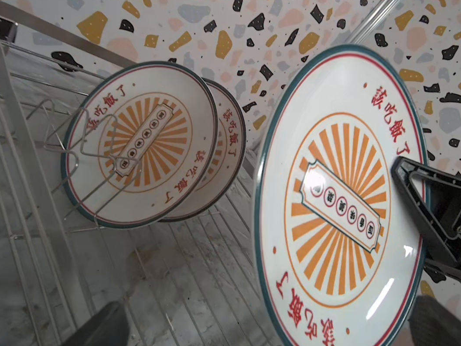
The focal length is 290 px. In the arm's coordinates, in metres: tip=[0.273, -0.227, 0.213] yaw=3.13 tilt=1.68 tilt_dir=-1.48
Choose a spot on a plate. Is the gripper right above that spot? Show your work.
Plate: at (141, 132)
Going straight down, the gripper lands: below the image
Error right in the image ≈ -0.101 m
Error up in the image ≈ 0.247 m
Image right, in the arm's axes = (cos(yaw), sin(yaw)) = (cos(3.13), sin(3.13)) = (-1.000, 0.012)
Image up, in the arm's axes = (-sin(yaw), cos(yaw)) = (-0.012, -1.000)
Move = error right · image right + error up · image up = -0.101 · (-1.000, 0.012) + 0.247 · (-0.012, -1.000) = (0.098, -0.248) m
Goal = tip + move = (0.273, -0.227) + (0.098, -0.248) = (0.371, -0.475) m
Length of the move = √(0.098² + (-0.248)²) = 0.267 m
Lined up (within 0.02 m)? 0.267 ≥ 0.02, so no
